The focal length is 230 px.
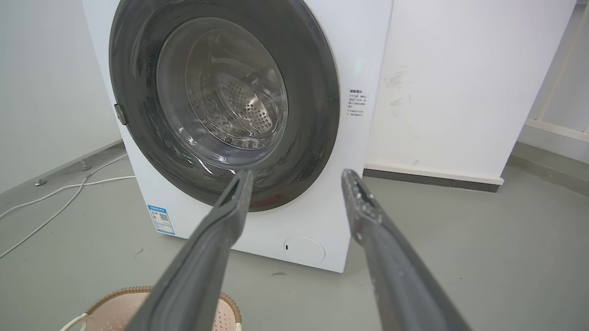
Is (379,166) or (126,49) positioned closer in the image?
(126,49)

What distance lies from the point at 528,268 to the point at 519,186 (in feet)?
1.970

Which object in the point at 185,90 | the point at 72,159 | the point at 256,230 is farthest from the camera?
the point at 72,159

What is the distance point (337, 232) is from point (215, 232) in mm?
537

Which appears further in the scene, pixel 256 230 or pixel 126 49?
pixel 256 230

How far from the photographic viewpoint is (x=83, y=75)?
3.659 ft

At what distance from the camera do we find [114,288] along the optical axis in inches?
24.43

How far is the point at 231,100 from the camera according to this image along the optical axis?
1.701ft

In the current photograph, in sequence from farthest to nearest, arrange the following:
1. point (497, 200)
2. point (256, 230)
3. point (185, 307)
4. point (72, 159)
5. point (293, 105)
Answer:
point (72, 159), point (497, 200), point (256, 230), point (293, 105), point (185, 307)

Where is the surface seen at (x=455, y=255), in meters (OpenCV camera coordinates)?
(0.538, 0.310, 0.731)

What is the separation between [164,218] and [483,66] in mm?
1257

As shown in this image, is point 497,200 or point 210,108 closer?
point 210,108

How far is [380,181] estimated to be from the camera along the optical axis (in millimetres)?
1122

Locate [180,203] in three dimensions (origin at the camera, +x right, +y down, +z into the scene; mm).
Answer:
(-330, 123, 667)

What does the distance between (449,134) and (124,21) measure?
114.6cm

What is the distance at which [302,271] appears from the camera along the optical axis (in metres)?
0.681

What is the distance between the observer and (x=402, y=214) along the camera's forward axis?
91.1cm

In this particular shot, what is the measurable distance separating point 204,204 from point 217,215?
610 millimetres

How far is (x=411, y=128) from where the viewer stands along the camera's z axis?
997mm

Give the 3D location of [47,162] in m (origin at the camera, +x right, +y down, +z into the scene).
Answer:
(-1.175, 0.001, 1.042)

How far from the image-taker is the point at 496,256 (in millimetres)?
722

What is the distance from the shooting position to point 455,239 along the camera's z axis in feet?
2.593

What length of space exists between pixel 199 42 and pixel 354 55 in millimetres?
303
